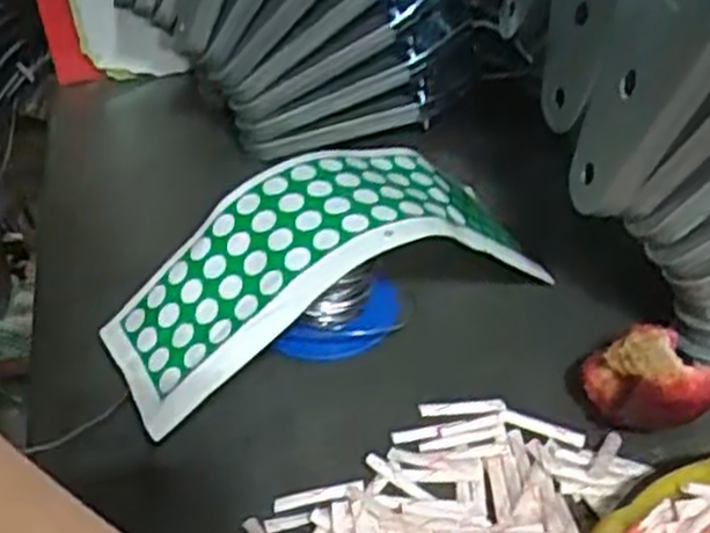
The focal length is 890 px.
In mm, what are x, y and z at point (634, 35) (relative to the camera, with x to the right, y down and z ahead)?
(94, -78, 305)

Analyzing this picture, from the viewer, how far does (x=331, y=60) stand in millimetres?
478

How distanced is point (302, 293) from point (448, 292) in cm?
10.2

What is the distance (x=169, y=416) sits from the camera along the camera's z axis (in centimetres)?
31.2

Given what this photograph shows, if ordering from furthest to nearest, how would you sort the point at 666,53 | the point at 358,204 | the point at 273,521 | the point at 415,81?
the point at 415,81, the point at 358,204, the point at 273,521, the point at 666,53

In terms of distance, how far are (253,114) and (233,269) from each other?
0.175m

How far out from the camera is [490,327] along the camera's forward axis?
0.381m

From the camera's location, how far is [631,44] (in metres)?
0.307

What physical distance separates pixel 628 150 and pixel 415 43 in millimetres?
204

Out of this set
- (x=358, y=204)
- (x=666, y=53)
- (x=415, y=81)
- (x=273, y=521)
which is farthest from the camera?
(x=415, y=81)

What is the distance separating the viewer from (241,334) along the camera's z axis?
31.9cm

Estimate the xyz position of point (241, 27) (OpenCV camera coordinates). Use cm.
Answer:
(-5.9, -12.4, 46.1)

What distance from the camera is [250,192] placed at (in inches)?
13.80

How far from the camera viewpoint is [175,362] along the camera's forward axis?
329 millimetres

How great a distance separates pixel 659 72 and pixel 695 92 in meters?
0.012

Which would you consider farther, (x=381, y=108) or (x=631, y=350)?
(x=381, y=108)

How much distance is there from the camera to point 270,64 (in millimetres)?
474

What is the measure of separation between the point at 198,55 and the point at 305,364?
0.616 feet

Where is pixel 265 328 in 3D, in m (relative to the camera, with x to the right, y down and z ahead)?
(-0.032, 0.022, 0.316)

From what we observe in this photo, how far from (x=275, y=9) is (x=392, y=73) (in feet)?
0.244

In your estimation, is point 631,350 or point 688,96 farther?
point 631,350

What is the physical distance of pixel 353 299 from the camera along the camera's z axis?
374 millimetres

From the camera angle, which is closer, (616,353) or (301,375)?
(616,353)
